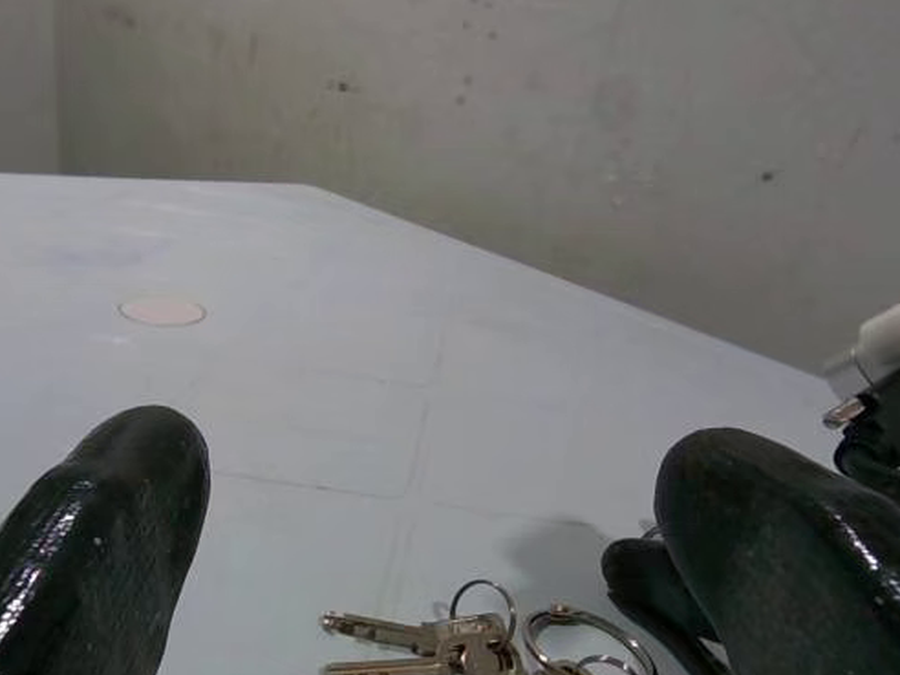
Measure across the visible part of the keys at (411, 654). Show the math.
Physical size ~ 5.7 cm
Edge pixels: (322, 671), (512, 637)
Apparent size = sqrt((512 - 322)**2 + (671 - 637)**2) = 193 px
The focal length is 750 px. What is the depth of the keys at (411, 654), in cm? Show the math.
Depth = focal length * physical size / apparent size = 750 * 5.7 / 193 = 22.2 cm
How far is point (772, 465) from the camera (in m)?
0.083
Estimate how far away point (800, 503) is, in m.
0.074
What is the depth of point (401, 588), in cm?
23.8
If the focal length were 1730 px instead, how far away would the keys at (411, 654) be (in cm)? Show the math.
Depth = focal length * physical size / apparent size = 1730 * 5.7 / 193 = 51.1 cm
